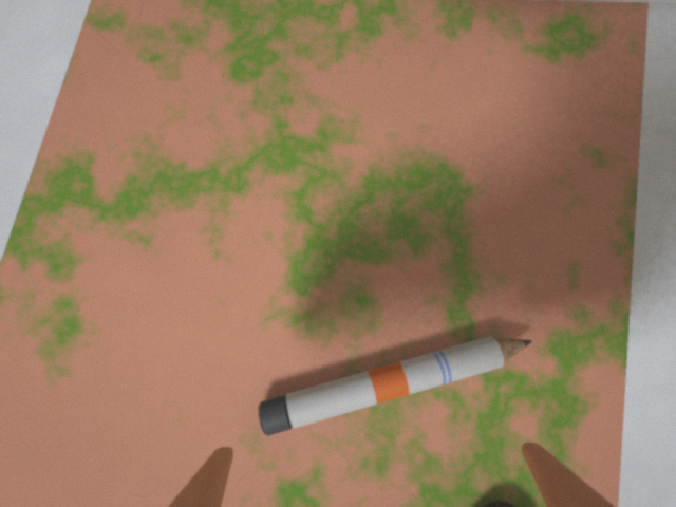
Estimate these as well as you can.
Q: How far is the pen at x=386, y=383 beyond where the jaws currently end, along the gripper axis? Round it. Tell me briefly.
A: I'd say 3 cm.
Q: Forward distance along the gripper's axis, fingertips to the spot at pixel x=351, y=398? Round it. Tell me briefly.
A: About 3 cm.
Q: Give the sideways, vertical and forward/back distances from the fingertips to the spot at pixel x=308, y=330. Round it. Use a full sentence.
A: I'd say 2 cm to the left, 1 cm up and 5 cm forward.
Q: Give the along-axis distance from the fingertip plane to the spot at pixel x=277, y=356. Round it. Tell me briefly.
A: Looks like 4 cm.
Q: Sideways distance, fingertips to the spot at pixel x=277, y=356? Round it. Tell me briefly.
A: About 3 cm to the left.
